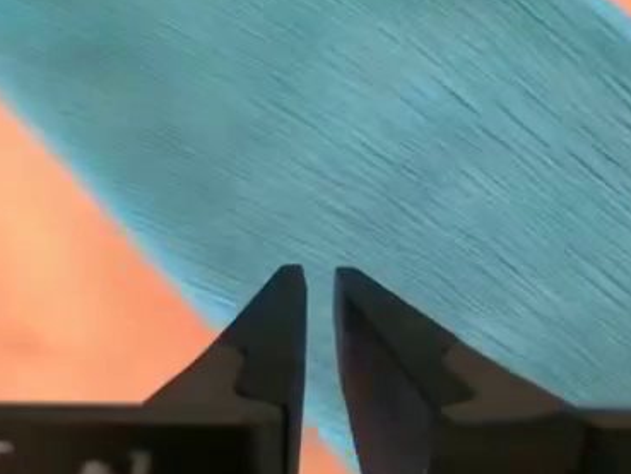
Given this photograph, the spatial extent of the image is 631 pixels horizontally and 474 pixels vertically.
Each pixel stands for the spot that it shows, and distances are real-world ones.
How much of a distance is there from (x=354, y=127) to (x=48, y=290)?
12.5cm

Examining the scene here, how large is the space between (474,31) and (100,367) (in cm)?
17.0

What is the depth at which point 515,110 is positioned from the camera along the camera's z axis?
17.6 cm

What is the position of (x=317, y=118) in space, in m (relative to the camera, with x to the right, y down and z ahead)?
(0.000, -0.039, 0.184)

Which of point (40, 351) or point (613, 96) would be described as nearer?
point (613, 96)

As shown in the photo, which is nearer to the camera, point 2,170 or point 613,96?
point 613,96

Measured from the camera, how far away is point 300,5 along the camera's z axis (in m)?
0.18

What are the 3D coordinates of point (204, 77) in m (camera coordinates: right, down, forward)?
(-0.039, -0.056, 0.189)

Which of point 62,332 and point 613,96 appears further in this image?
point 62,332

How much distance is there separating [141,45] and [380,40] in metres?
0.09

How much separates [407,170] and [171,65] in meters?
0.09

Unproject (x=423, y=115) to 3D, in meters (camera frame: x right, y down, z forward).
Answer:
(0.034, -0.039, 0.180)

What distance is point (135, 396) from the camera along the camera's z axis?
0.630 feet

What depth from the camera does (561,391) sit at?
0.572ft

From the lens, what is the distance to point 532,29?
6.90 inches

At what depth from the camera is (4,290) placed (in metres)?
0.20

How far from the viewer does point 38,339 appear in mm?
197

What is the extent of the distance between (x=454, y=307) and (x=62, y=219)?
0.14 meters

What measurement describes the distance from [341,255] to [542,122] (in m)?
0.07

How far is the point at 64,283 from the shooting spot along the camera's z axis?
19.6cm

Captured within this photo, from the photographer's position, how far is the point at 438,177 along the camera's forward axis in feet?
0.59
